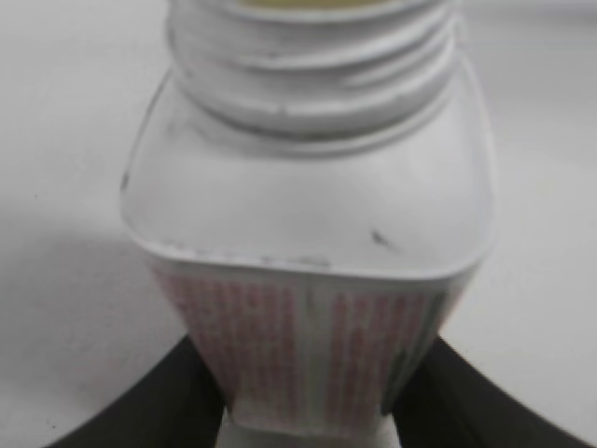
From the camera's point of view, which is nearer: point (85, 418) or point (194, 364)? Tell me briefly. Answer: Point (194, 364) is closer.
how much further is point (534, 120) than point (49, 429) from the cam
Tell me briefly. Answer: Close to 8.7cm.
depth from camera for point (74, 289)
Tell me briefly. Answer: Around 13.7cm.
